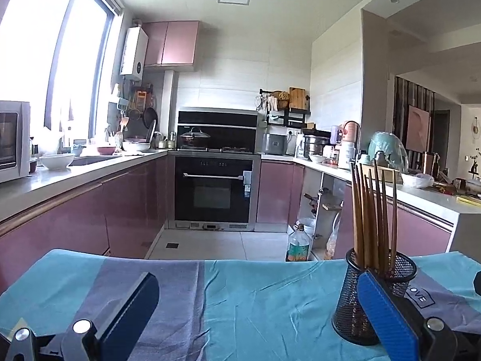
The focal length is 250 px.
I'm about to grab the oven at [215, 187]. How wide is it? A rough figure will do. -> 0.8 m
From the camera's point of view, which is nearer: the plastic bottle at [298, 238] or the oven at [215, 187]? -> the plastic bottle
